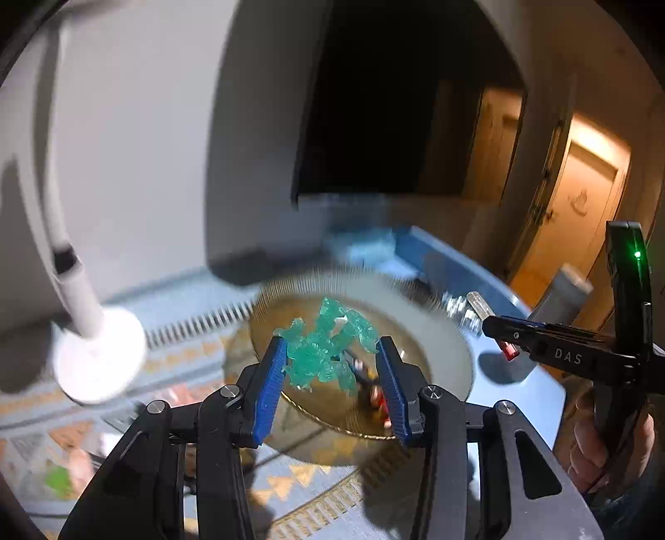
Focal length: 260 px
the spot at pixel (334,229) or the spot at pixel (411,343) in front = spot at pixel (411,343)
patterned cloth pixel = (291,482)
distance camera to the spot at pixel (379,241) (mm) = 511
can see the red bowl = No
